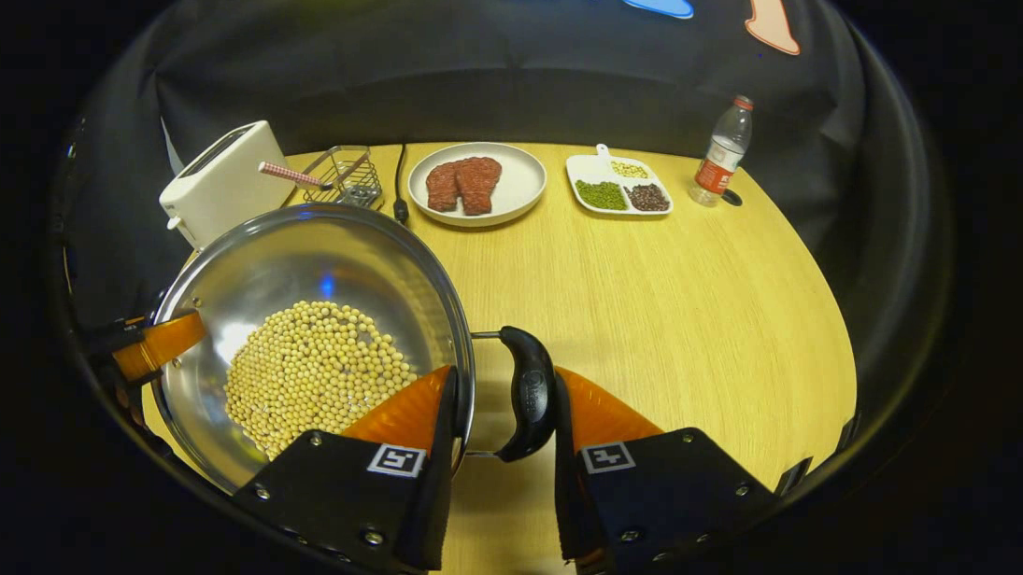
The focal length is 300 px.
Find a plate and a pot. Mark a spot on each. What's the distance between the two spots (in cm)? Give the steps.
Plate: at (517, 192), depth ≈ 43.0 cm
Pot: at (318, 251), depth ≈ 20.6 cm
Offset in the image plane ≈ 19.4 cm
Depth offset = 43.0 − 20.6 = 22.4 cm
Total distance = √(offset in the image plane² + depth offset²) = √(19.4² + 22.4²) = 29.6 cm
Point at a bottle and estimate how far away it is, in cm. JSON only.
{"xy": [732, 130], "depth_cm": 31.0}
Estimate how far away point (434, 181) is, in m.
0.420
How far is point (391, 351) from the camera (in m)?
0.186
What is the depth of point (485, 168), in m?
0.437
